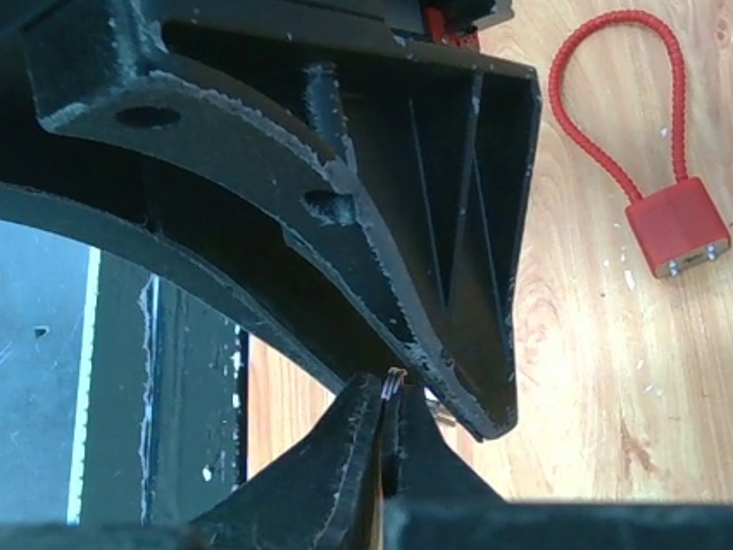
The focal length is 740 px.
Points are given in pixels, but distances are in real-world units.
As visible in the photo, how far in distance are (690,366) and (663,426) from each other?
0.090 ft

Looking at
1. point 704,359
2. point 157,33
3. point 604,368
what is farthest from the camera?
point 604,368

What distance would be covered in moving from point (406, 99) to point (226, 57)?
0.051m

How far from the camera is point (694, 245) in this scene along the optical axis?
290 mm

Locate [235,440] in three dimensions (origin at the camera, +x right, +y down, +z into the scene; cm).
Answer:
(-7.1, 9.1, 40.7)

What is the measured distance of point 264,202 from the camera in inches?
4.66

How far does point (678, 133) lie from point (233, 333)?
0.259m

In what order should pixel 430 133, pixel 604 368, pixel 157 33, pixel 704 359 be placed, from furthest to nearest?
pixel 604 368 > pixel 704 359 > pixel 430 133 > pixel 157 33

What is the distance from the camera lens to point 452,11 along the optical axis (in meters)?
0.147

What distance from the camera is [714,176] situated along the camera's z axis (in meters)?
0.313

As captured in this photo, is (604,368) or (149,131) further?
(604,368)

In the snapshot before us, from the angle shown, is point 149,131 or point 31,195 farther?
point 31,195

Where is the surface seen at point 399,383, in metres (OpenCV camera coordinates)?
(0.006, 0.020, 0.138)

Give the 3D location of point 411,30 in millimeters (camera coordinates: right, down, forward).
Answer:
(8, -44, 136)

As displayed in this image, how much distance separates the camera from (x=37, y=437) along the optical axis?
19.20 inches

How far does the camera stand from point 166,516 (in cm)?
41.5

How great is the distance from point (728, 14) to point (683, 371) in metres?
0.166

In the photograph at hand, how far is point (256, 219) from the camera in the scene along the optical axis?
15.2 cm

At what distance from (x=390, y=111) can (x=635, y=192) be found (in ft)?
0.684

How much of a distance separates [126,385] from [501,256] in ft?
1.147

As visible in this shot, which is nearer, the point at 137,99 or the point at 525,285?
the point at 137,99

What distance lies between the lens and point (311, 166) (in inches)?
4.18

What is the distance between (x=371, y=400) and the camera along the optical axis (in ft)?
0.419
